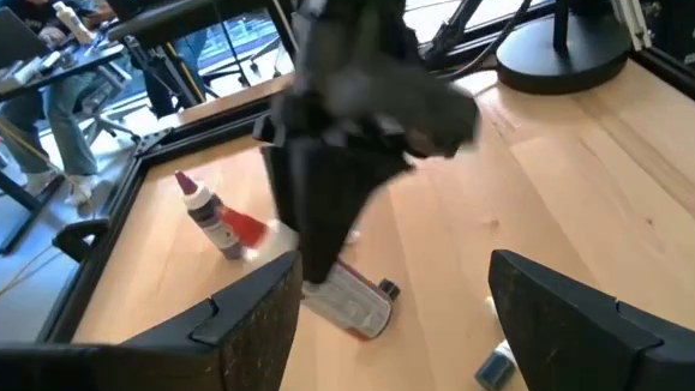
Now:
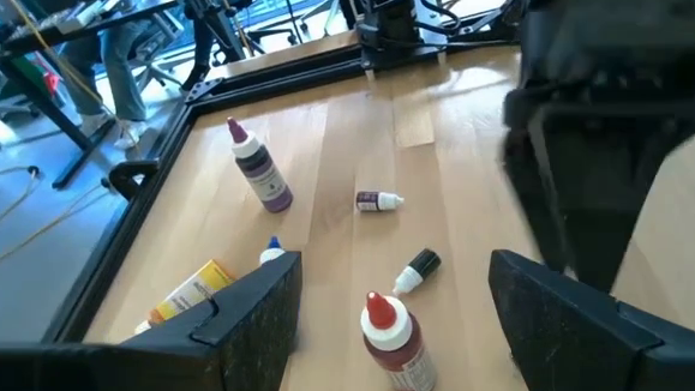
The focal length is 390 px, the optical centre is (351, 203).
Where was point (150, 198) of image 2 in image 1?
[102, 258]
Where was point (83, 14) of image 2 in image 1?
[21, 73]
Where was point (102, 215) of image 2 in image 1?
[55, 277]
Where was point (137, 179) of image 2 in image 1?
[87, 240]
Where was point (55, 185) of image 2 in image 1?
[0, 251]
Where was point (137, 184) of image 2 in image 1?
[87, 244]
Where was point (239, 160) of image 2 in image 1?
[191, 211]
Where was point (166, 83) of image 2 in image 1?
[117, 133]
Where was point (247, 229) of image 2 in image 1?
[208, 278]
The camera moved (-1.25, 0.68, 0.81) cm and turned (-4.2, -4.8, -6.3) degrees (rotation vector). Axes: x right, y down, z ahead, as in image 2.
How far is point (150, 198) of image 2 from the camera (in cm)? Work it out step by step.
In image 1: (102, 258)
Lens distortion: small
Corrected for the turn = (102, 258) rotated by (4.2, 4.8, 6.3) degrees = (144, 203)
Shift in x = 144 - 150 = -6 px, too small to triangulate
Depth ≈ 53.8 cm
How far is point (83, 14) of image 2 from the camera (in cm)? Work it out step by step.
In image 1: (21, 73)
Lens distortion: small
Corrected for the turn = (21, 73) rotated by (4.2, 4.8, 6.3) degrees = (82, 17)
Shift in y = 17 - 14 = 3 px, too small to triangulate
Depth ≈ 181.7 cm
